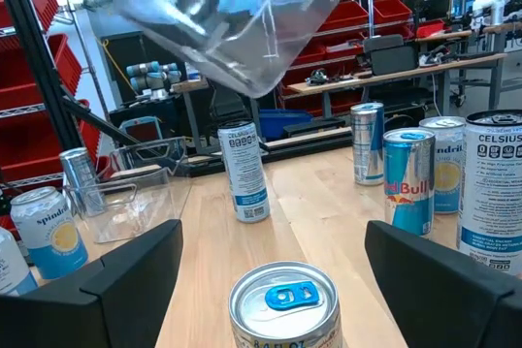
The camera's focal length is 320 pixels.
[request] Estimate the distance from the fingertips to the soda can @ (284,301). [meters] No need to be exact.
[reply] 0.10 m
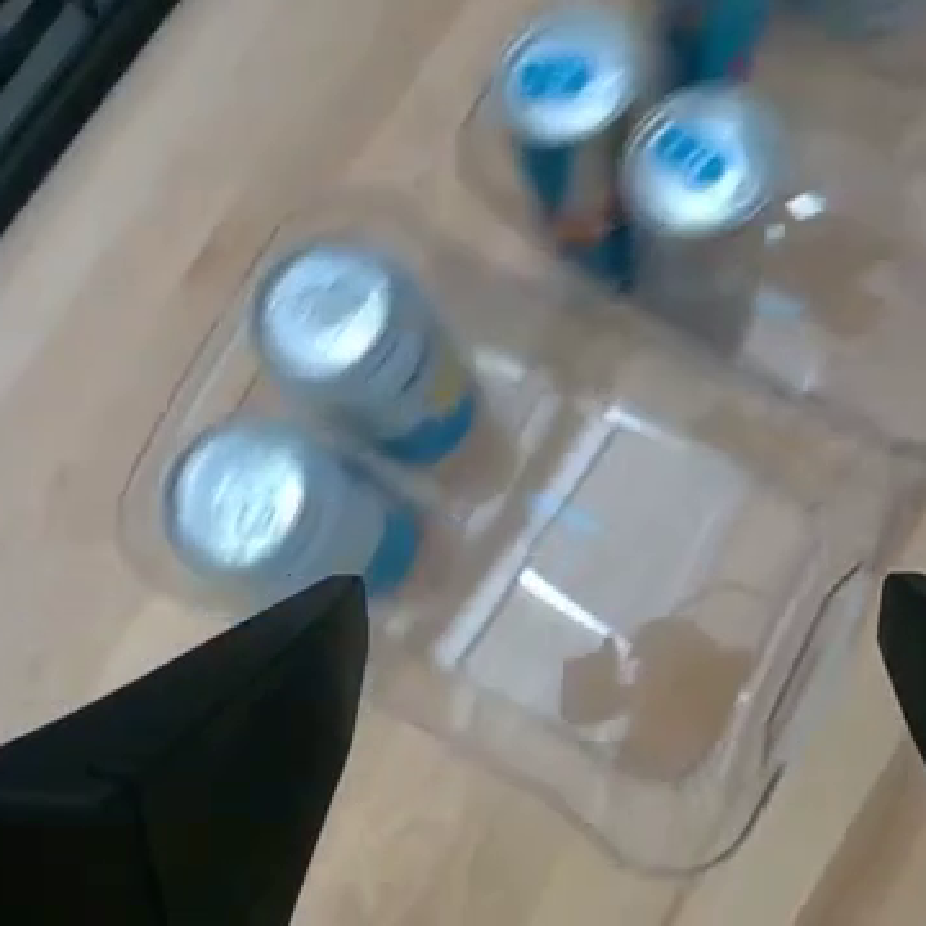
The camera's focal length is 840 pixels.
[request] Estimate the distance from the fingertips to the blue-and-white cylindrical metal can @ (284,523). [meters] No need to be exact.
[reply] 0.19 m
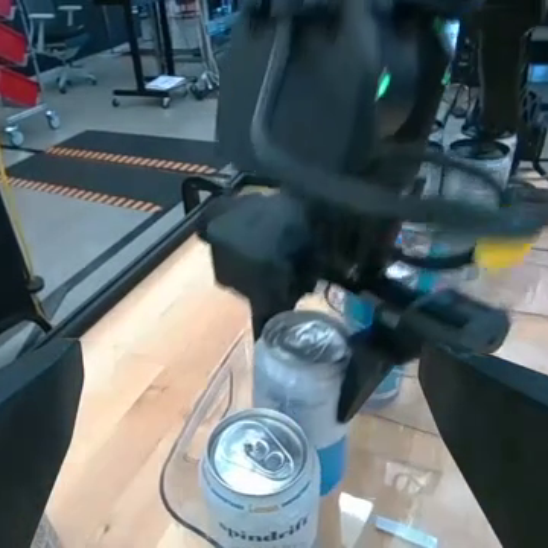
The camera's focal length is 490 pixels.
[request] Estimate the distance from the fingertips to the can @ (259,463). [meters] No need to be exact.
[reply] 0.16 m
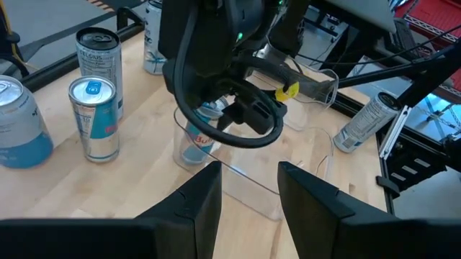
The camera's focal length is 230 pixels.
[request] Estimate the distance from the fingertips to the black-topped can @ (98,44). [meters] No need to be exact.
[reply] 0.31 m
